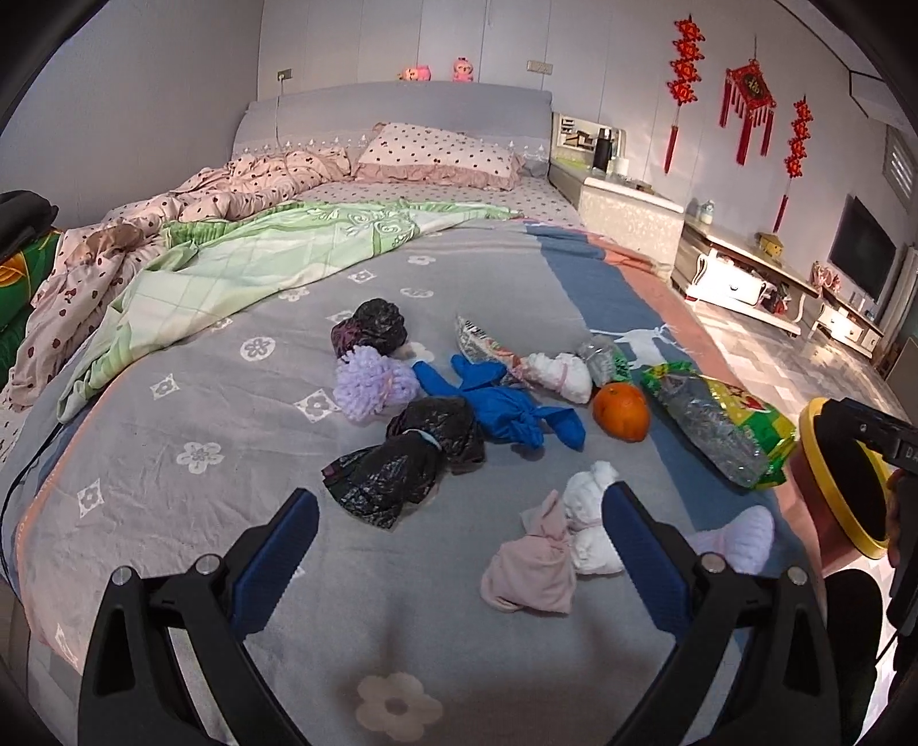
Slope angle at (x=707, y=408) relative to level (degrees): 90°
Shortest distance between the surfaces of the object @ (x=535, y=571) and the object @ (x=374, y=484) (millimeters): 50 mm
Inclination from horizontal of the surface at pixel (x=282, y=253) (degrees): 5°
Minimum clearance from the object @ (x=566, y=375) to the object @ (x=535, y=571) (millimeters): 133 mm
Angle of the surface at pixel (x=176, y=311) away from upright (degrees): 62°
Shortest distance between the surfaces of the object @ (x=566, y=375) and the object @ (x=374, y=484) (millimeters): 93 mm
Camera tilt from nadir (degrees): 51°
